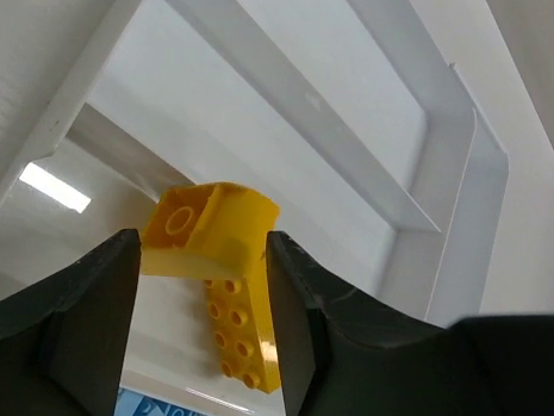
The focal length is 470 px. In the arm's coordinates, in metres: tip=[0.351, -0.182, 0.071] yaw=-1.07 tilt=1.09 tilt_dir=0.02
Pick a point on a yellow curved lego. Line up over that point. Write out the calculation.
Yellow curved lego: pixel (206, 234)
Spot straight below the gripper: (195, 236)
Error right in the image ≈ 0.003 m
Error up in the image ≈ 0.001 m
Image right, in the arm's axes = (cos(yaw), sin(yaw)) = (cos(-1.07), sin(-1.07)) = (0.480, -0.877)
Image up, in the arm's axes = (-sin(yaw), cos(yaw)) = (0.877, 0.480)
Move = error right · image right + error up · image up = 0.003 · (0.480, -0.877) + 0.001 · (0.877, 0.480) = (0.002, -0.002) m
Goal = tip + move = (0.351, -0.182) + (0.002, -0.002) = (0.353, -0.184) m
Distance to move = √(0.002² + (-0.002)²) = 0.003 m
Lined up before the move (within 0.02 m)? 0.003 < 0.02, so yes
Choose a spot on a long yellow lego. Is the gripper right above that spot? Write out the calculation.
Long yellow lego: pixel (237, 329)
Spot straight below the gripper: (195, 236)
Error right in the image ≈ 0.052 m
Error up in the image ≈ -0.049 m
Image right, in the arm's axes = (cos(yaw), sin(yaw)) = (cos(-1.07), sin(-1.07)) = (0.480, -0.877)
Image up, in the arm's axes = (-sin(yaw), cos(yaw)) = (0.877, 0.480)
Move = error right · image right + error up · image up = 0.052 · (0.480, -0.877) + (-0.049) · (0.877, 0.480) = (-0.018, -0.069) m
Goal = tip + move = (0.351, -0.182) + (-0.018, -0.069) = (0.333, -0.251) m
Distance to move = √((-0.018)² + (-0.069)²) = 0.071 m
Lined up (within 0.02 m)? 0.071 ≥ 0.02, so no
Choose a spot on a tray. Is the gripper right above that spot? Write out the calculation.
Tray: pixel (296, 95)
Spot straight below the gripper: (195, 236)
Error right in the image ≈ 0.094 m
Error up in the image ≈ 0.066 m
Image right, in the arm's axes = (cos(yaw), sin(yaw)) = (cos(-1.07), sin(-1.07)) = (0.480, -0.877)
Image up, in the arm's axes = (-sin(yaw), cos(yaw)) = (0.877, 0.480)
Move = error right · image right + error up · image up = 0.094 · (0.480, -0.877) + 0.066 · (0.877, 0.480) = (0.103, -0.051) m
Goal = tip + move = (0.351, -0.182) + (0.103, -0.051) = (0.454, -0.233) m
Distance to move = √(0.103² + (-0.051)²) = 0.115 m
Lined up (within 0.02 m)? 0.115 ≥ 0.02, so no
